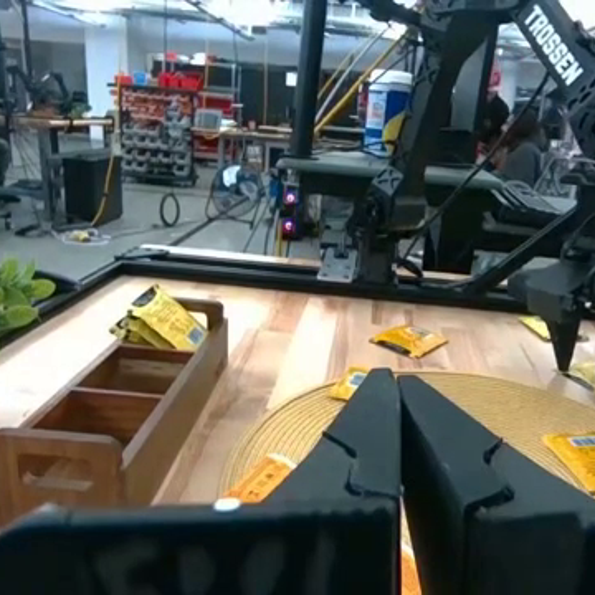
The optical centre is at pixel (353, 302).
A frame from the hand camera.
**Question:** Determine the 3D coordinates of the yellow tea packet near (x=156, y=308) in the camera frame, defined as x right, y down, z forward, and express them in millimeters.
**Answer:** (-175, 5, 474)

